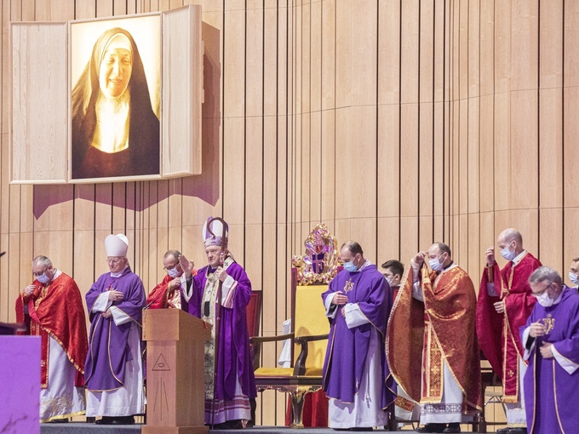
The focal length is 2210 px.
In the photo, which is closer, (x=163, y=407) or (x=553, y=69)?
(x=163, y=407)

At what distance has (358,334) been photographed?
57.9ft

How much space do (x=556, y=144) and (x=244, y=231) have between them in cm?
476

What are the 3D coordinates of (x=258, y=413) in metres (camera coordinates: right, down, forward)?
(-0.32, 2.03, 22.92)

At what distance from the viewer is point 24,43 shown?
24.6 meters

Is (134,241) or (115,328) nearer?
(115,328)

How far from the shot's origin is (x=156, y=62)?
78.3 ft

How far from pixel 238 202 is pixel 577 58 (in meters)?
5.10

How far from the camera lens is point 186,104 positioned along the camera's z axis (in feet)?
76.7

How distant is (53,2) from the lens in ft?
82.4

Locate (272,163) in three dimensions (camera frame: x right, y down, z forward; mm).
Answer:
(-185, -563, 23406)

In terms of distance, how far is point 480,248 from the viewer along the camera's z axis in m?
20.5

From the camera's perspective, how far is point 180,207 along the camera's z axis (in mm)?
23903

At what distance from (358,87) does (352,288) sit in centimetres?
453

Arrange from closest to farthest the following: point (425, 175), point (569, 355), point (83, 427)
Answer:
point (569, 355), point (83, 427), point (425, 175)

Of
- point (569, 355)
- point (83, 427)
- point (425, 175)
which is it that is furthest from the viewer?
point (425, 175)

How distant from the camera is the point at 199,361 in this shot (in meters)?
17.4

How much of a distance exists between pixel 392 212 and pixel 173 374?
229 inches

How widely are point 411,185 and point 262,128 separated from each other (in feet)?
7.99

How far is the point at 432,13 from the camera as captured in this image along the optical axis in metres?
21.8

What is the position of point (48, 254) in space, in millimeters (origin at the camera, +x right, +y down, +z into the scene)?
(-2692, 413, 24665)

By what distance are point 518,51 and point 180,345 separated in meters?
5.17

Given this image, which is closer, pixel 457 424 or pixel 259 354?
pixel 457 424
